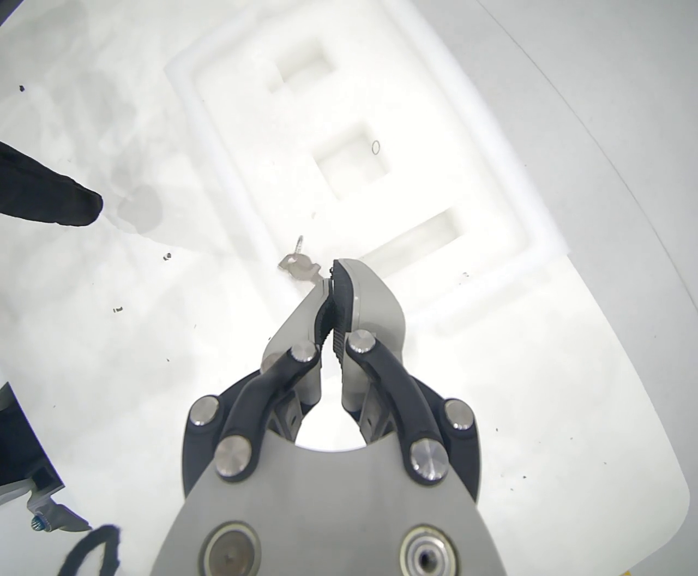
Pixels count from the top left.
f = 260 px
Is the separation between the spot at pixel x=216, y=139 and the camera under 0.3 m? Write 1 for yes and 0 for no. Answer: 1
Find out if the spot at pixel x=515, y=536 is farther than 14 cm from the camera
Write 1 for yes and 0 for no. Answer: 1
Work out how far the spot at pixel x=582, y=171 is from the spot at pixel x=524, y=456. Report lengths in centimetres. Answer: 29.5 cm
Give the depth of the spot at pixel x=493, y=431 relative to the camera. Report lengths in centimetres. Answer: 22.3 cm
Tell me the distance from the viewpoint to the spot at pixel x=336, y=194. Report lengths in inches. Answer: 8.3 in
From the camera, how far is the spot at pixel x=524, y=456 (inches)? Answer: 8.6 in
